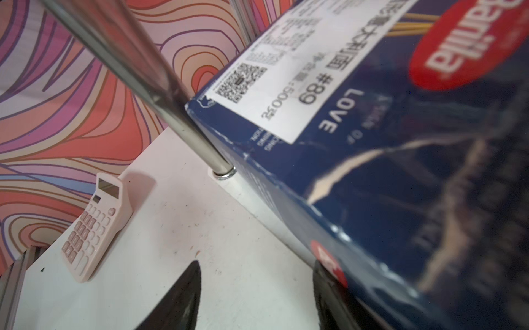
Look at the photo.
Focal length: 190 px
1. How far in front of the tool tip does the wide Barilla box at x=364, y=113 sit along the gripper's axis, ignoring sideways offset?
8 millimetres in the pointing direction.
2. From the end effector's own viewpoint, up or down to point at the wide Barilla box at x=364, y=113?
That's a move up.
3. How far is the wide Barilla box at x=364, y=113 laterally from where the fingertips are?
About 40 millimetres right.
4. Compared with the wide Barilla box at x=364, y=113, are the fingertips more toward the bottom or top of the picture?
The fingertips are closer to the bottom edge than the wide Barilla box at x=364, y=113.
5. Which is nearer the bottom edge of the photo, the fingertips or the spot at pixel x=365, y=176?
The fingertips are nearer the bottom of the photo than the spot at pixel x=365, y=176.
